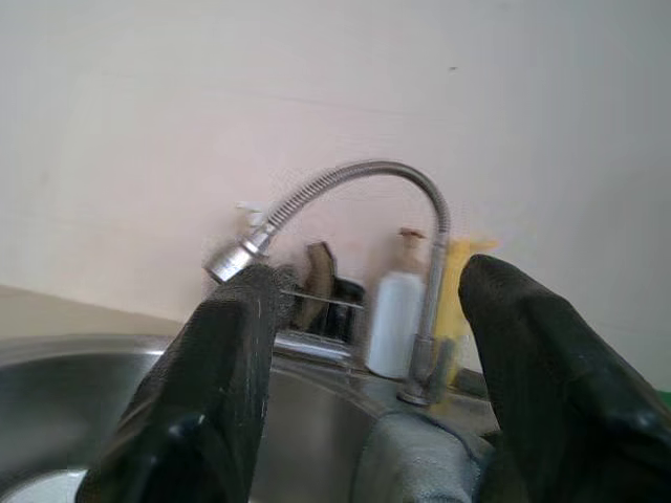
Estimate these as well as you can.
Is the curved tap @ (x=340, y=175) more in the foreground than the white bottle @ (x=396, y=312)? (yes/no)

yes

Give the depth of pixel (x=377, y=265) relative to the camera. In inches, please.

23.5

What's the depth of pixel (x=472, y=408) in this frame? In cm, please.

48.5

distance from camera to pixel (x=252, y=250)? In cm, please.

36.2

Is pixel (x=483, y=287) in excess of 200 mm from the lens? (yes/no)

no

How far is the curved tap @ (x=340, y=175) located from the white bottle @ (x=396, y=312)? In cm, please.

20.8

